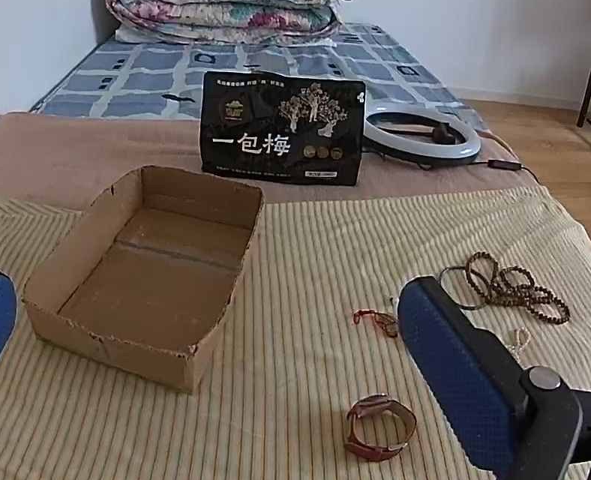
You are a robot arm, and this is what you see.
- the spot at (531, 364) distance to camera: 438 mm.
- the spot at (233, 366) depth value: 412 mm.
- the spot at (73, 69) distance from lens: 1047 mm.
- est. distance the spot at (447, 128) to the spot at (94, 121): 667 mm.
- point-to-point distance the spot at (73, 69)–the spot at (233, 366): 992 mm.
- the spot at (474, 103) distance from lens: 2002 mm.
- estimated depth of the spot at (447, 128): 848 mm.
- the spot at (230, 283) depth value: 488 mm.
